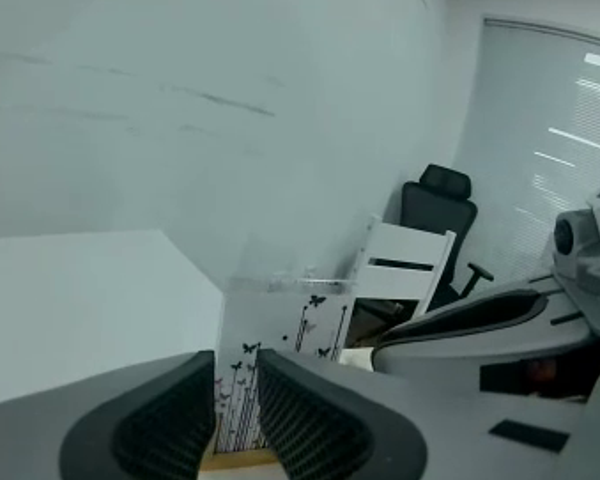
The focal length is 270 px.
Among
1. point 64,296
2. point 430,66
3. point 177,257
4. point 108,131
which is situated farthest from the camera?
point 430,66

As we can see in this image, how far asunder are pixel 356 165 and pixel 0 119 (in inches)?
54.10

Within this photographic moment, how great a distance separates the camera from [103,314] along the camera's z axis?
0.822 ft

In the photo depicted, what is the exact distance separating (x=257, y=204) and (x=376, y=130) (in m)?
0.83

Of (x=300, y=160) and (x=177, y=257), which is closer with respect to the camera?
(x=177, y=257)

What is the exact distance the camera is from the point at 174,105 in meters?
0.58

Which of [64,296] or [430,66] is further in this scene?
[430,66]

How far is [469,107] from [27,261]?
2.46 m

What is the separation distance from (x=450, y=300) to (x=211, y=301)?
1.54m

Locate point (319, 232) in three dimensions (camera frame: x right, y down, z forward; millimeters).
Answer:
(96, -34, 1333)

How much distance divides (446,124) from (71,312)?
2.34 meters

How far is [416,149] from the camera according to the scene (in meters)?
1.86

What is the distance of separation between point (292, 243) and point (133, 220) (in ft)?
2.36

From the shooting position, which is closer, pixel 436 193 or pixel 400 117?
pixel 400 117

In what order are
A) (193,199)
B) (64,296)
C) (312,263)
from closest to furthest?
(64,296), (193,199), (312,263)

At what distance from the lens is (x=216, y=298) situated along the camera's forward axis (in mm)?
360

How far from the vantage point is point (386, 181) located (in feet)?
5.47

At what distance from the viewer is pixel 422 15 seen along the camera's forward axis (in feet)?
4.47

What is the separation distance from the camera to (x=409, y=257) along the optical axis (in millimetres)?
851

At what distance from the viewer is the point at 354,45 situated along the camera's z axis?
1009 millimetres

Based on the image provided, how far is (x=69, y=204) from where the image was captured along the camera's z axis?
478 millimetres

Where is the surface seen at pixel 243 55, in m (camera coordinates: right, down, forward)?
(-0.146, -0.543, 0.671)

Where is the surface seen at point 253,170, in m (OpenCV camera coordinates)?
(-0.152, -0.236, 0.881)
